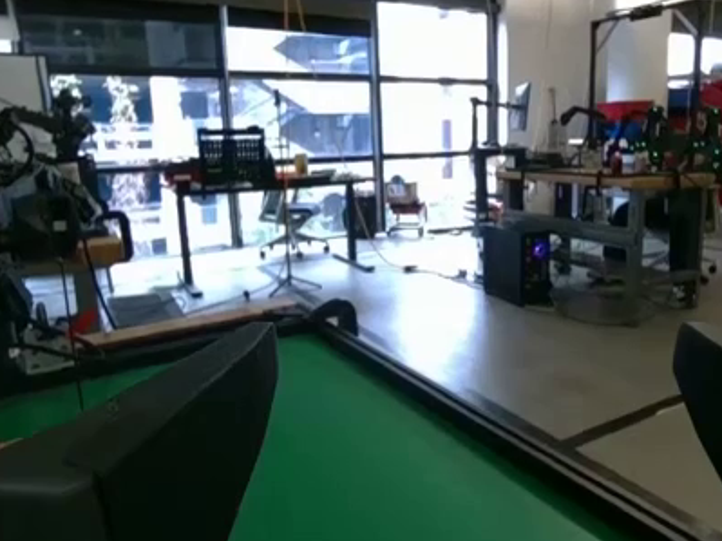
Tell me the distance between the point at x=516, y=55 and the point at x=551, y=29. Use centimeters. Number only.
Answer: 33.6
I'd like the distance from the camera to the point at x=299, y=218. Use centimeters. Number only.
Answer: 474.6
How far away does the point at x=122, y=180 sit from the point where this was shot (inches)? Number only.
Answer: 173.2
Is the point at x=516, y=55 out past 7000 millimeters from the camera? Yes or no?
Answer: No.
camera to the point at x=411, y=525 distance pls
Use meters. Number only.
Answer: 0.396
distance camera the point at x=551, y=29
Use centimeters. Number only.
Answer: 452.8
